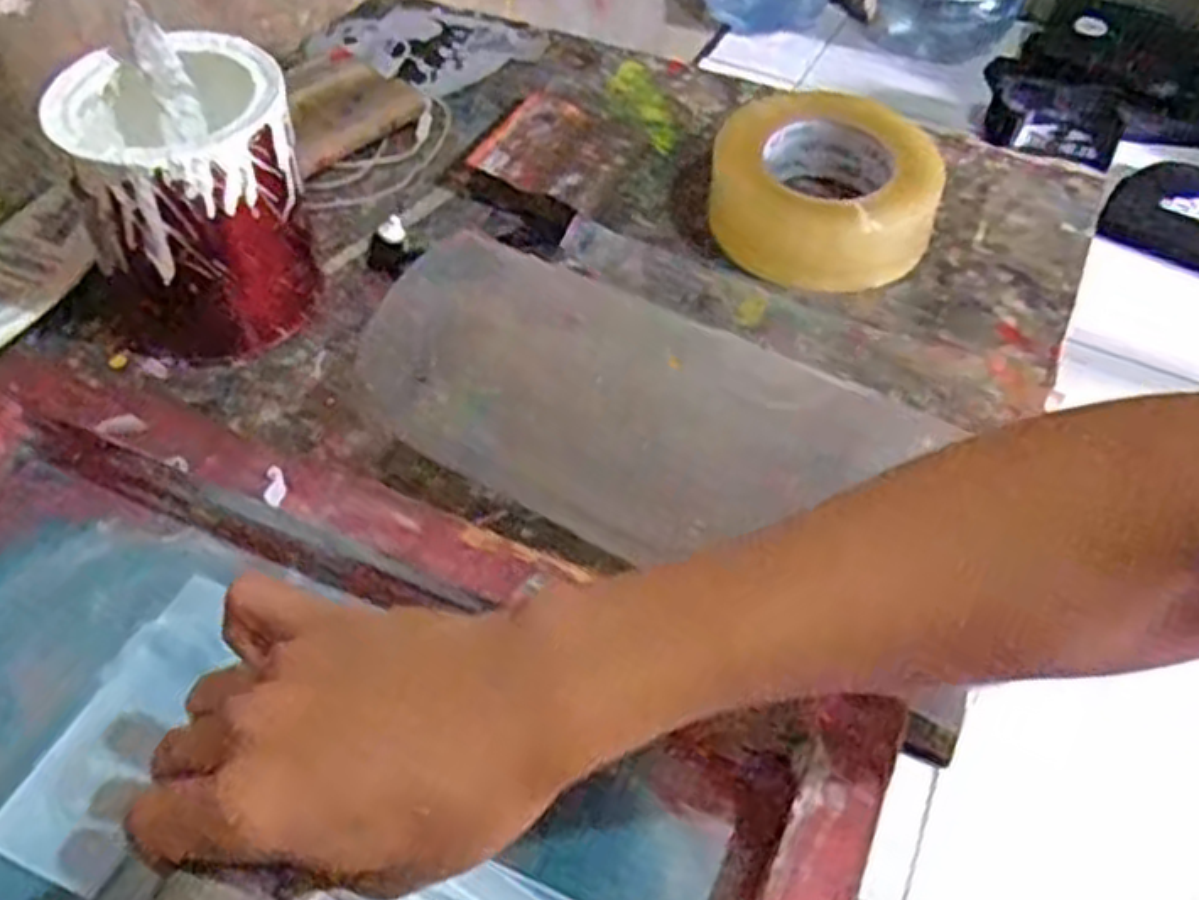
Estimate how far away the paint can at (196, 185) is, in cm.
59.1
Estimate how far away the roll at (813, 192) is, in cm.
67.3
